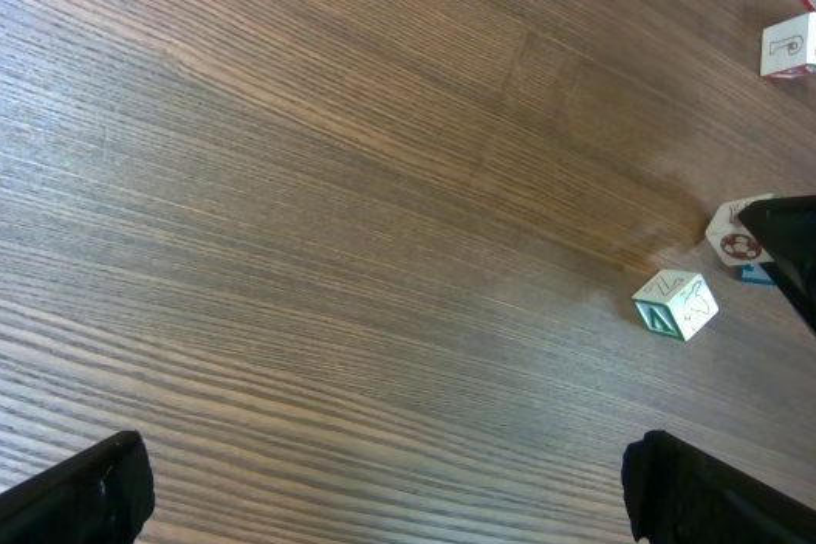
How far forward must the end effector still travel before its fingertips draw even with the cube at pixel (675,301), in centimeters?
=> Around 18.4cm to go.
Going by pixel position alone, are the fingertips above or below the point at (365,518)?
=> In the photo, the fingertips are above the point at (365,518).
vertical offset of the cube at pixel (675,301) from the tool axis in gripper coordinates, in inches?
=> Move the gripper 2.6in down.
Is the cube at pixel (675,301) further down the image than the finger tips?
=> No.
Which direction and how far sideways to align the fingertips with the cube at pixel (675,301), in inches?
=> Looks like 6.4in right.
